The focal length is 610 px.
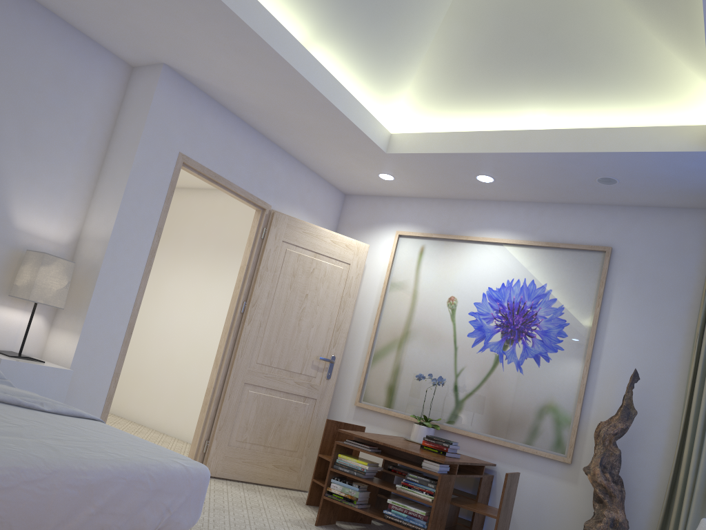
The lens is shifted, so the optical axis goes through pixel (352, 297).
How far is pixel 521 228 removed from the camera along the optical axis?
14.8 feet

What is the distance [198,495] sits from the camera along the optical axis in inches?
81.5

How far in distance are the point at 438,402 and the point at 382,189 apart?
1.80 meters

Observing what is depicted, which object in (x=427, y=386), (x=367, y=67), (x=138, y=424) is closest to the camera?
(x=367, y=67)

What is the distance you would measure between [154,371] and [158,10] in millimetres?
3901

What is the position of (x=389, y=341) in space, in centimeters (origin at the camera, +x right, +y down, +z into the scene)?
(29, 35, 484)

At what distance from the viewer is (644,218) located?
4.07 metres

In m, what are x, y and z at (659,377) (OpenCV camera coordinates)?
(1.90, 0.49, 3.79)

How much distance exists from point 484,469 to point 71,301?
2779 millimetres

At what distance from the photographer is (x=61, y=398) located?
332 cm

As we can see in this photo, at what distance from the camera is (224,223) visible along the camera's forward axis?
243 inches

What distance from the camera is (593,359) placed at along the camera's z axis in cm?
402

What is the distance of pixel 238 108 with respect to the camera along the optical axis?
4120mm

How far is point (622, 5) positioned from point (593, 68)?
37cm

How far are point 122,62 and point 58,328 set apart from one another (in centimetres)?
169

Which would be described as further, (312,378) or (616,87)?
(312,378)

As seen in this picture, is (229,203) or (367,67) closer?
(367,67)

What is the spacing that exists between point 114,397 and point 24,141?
11.9ft

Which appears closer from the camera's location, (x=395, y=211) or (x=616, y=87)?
(x=616, y=87)

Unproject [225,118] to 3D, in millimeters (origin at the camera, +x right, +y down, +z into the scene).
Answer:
(-875, -1227, 4177)

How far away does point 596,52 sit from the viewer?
335cm

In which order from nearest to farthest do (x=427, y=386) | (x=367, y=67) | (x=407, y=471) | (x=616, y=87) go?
(x=616, y=87) → (x=367, y=67) → (x=407, y=471) → (x=427, y=386)

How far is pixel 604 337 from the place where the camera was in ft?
13.2
